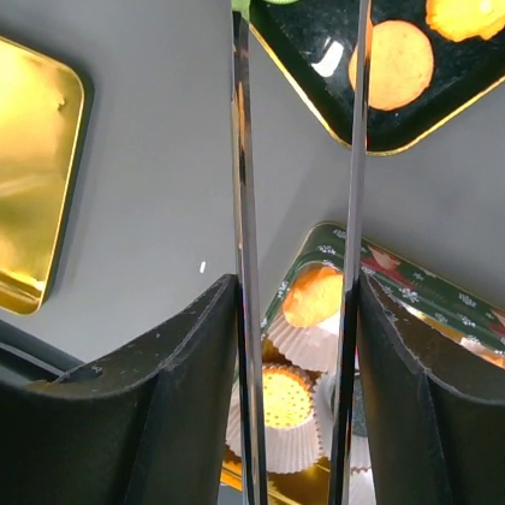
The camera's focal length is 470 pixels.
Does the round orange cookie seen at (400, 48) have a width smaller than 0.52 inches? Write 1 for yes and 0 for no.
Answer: 0
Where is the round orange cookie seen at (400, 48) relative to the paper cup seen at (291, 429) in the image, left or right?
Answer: right
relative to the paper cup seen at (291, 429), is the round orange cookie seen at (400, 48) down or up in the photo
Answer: up
